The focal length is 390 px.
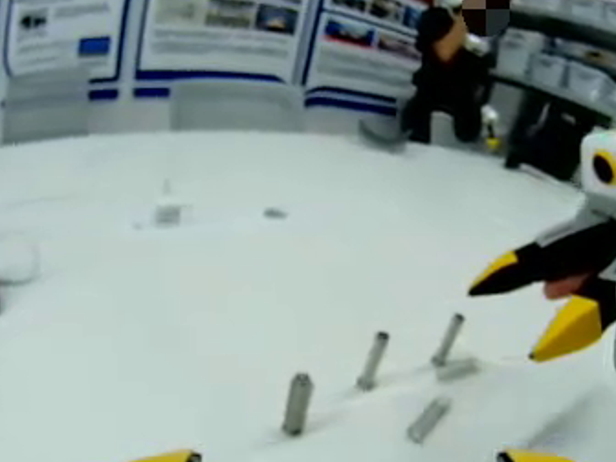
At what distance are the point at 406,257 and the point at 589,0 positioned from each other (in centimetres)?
261.5

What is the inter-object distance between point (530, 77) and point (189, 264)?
276.7cm

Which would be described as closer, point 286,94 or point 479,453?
point 479,453

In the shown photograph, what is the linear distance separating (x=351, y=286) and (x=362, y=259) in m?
0.08

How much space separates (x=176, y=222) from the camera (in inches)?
20.12

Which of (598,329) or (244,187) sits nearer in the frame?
(598,329)

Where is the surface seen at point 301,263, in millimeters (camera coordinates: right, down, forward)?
(-8, 40, 485)

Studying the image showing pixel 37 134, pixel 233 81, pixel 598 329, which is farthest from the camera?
pixel 37 134

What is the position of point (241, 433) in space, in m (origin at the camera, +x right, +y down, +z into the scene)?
(-0.051, 0.144, 0.250)

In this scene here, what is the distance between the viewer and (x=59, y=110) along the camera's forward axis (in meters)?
1.50

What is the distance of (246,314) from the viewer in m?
0.38

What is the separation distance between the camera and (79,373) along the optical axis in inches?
10.56

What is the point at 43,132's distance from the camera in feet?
4.79

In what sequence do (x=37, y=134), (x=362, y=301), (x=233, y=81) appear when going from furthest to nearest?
(x=37, y=134) → (x=233, y=81) → (x=362, y=301)

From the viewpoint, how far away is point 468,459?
24.7 cm

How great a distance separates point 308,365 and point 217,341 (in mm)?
85

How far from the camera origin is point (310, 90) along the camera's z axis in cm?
237.0

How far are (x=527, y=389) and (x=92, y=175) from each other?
76.3 centimetres

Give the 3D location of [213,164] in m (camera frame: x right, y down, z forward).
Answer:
(-0.198, -0.142, 0.795)

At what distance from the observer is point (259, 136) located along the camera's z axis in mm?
1090

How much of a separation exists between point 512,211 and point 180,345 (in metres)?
0.86

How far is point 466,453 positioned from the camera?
25.2cm

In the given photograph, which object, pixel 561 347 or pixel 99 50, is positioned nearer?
pixel 561 347
